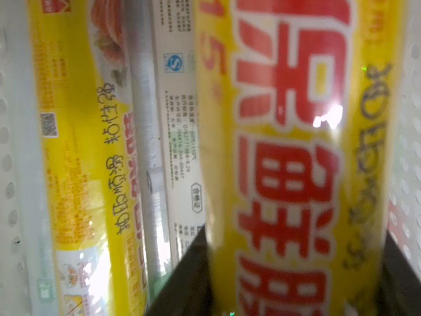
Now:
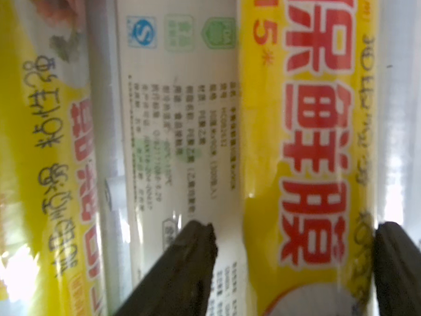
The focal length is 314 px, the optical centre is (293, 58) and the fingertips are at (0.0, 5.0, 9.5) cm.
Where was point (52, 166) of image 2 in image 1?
[113, 156]
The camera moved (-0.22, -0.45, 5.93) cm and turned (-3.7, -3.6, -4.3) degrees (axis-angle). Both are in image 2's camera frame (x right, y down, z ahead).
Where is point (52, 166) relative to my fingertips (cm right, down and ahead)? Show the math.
In image 1: (113, 156)
Lens distortion: small
With the camera's turn undone = (113, 156) rotated by (3.7, 3.6, 4.3) degrees = (135, 119)
Shift in x = 135 - 52 = 83 px
Pixels from centre = 135 - 293 = -158 px
Depth = (focal length * move right - pixels from centre * move ahead) / shift = (314 * (-0.22) - (-158) * 5.93) / 83 = (-69.08 - (-936.94)) / 83 = 867.86 / 83 = 10.5 cm
Right of the camera: about -8.1 cm
Down from the camera: about 3.4 cm
From the fingertips = (right, down, depth) - fingertips = (-8.1, 3.4, 10.5) - (0.0, 5.0, 9.5) = (-8.1, -1.6, 1.0) cm
If I closed now, would that point be between the fingertips? no
